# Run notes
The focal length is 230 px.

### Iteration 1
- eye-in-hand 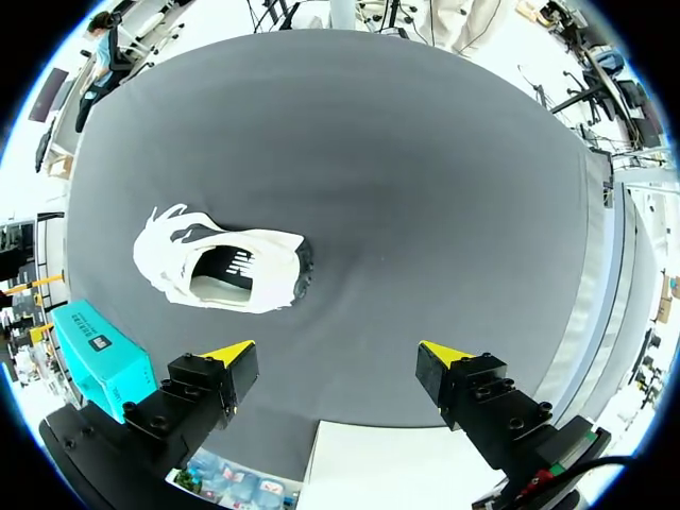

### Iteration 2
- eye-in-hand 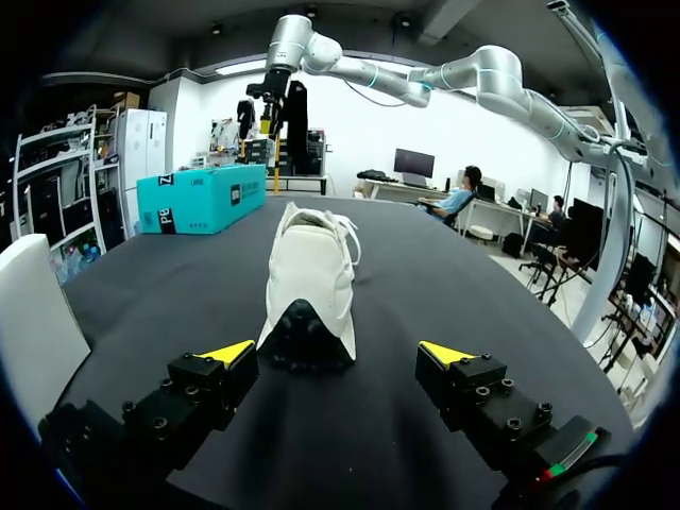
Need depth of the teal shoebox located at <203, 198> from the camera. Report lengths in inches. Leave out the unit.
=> 17.1
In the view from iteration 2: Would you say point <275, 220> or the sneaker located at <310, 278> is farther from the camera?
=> point <275, 220>
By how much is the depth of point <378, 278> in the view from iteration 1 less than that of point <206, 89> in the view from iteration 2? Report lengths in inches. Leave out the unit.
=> 86.8
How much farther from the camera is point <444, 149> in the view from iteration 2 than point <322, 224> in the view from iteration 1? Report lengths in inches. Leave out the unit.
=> 102.6
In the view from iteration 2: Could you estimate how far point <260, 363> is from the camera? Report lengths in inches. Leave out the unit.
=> 7.0
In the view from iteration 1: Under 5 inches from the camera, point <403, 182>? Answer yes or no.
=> No.
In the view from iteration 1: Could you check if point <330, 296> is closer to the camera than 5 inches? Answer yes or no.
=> No.
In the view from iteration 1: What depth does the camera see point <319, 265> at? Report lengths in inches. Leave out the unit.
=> 11.1
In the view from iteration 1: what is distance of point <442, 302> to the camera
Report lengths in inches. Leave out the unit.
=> 11.0
